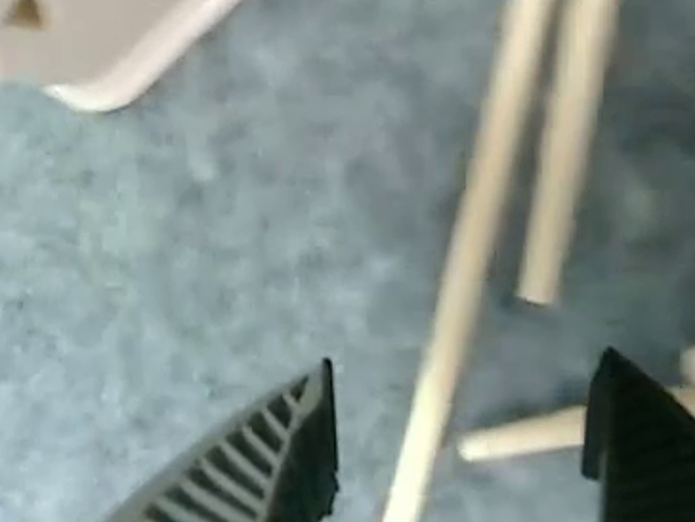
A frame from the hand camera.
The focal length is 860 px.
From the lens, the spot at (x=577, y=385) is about 0.142 m away.
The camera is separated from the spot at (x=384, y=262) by 0.153 m.
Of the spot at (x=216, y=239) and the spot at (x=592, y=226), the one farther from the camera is the spot at (x=216, y=239).
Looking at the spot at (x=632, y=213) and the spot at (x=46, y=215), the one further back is the spot at (x=46, y=215).
